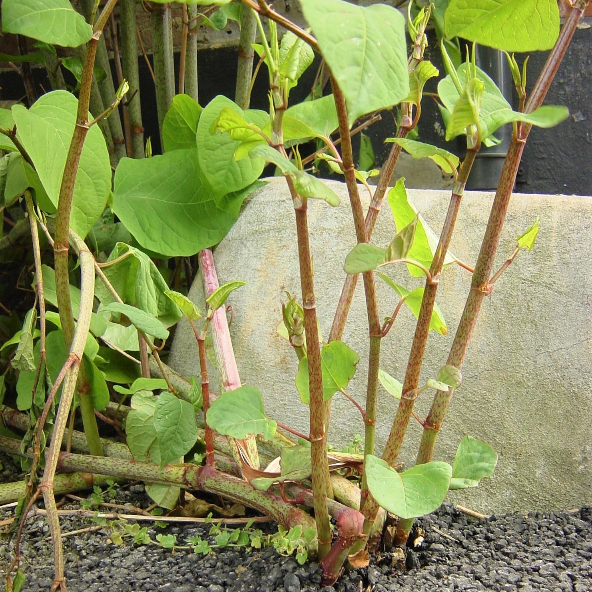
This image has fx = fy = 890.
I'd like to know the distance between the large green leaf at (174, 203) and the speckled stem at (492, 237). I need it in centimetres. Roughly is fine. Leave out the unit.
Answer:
42
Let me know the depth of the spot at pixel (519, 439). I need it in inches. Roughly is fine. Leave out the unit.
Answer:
38
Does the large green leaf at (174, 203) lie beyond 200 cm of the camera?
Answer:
Nope.
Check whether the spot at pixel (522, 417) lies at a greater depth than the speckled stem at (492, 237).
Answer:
Yep.
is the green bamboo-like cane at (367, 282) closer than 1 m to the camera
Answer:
Yep.
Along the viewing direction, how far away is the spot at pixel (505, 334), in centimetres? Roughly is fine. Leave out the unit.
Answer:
99
